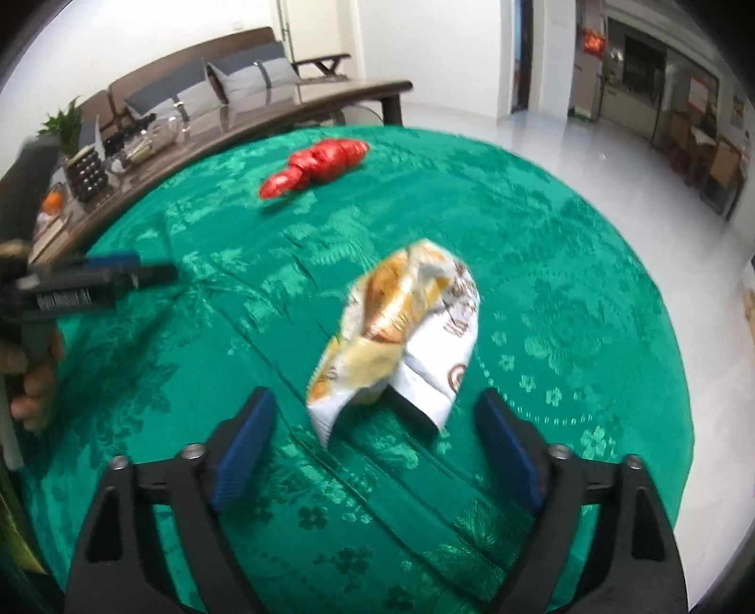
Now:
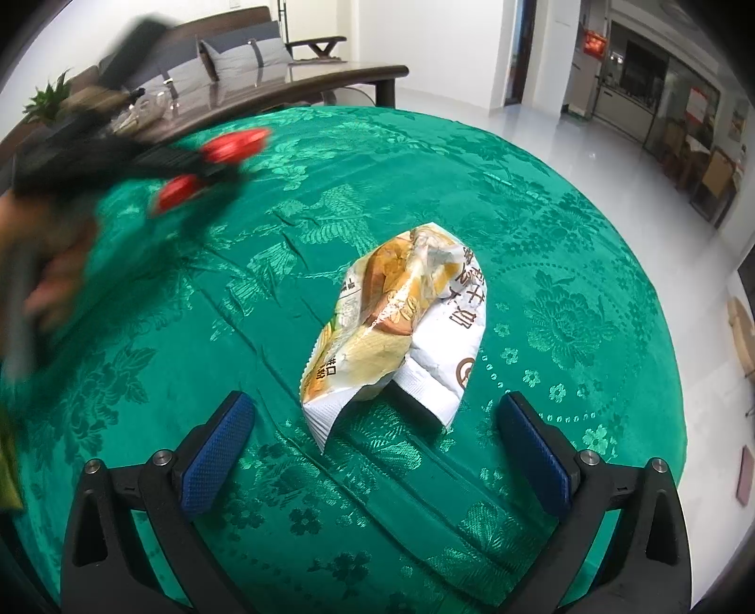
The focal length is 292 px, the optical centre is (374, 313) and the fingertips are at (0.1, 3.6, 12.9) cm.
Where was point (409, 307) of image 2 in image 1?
[400, 319]
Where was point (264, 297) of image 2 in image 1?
[278, 315]
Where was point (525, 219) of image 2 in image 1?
[526, 230]
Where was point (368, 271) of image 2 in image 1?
[370, 288]
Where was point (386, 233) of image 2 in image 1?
[390, 251]
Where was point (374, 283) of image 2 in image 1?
[374, 299]
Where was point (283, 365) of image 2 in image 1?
[295, 376]
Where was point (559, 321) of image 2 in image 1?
[557, 327]
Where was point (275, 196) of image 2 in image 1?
[287, 219]
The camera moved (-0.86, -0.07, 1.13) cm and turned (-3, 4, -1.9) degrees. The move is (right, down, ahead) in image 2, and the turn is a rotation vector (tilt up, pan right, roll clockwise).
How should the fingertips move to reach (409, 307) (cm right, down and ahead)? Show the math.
Same point in image 1: (400, 319)
Lens distortion: small
Corrected for the turn = (400, 319) rotated by (3, -4, 1.9) degrees = (380, 304)
Disparity in x = 380 − 409 = -29 px
Pixels from centre = 380 − 374 = 6 px
Depth = (focal length × move right − pixels from centre × move ahead) ÷ disparity = (292 × (-0.86) − 6 × 1.13) ÷ (-29) = (-251.12 − 6.78) ÷ (-29) = -257.9 ÷ (-29) = 8.9 cm
Right of the camera = (x − centre x) × depth ÷ focal length = (409 − 374) × 8.9 ÷ 292 = 1.1 cm
Down from the camera = (y − centre y) × depth ÷ focal length = (307 − 313) × 8.9 ÷ 292 = -0.2 cm
From the fingertips = (right, down, depth) − fingertips = (1.1, -0.2, 8.9) − (0.1, 3.6, 12.9) = (1.0, -3.8, -4.0) cm
Would the fingertips close on that exact spot? no
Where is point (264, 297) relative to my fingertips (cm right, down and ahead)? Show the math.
Same point in image 1: (278, 315)
Lens distortion: small
Corrected for the turn = (278, 315) rotated by (3, -4, 1.9) degrees = (255, 296)
Disparity in x = 255 − 264 = -9 px, too small to triangulate
Depth ≈ 14.3 cm
Right of the camera ≈ -5.7 cm
Down from the camera ≈ -0.8 cm
From the fingertips = (right, down, depth) − fingertips = (-5.7, -0.8, 14.3) − (0.1, 3.6, 12.9) = (-5.8, -4.4, 1.4) cm
Would the fingertips close on that exact spot? no
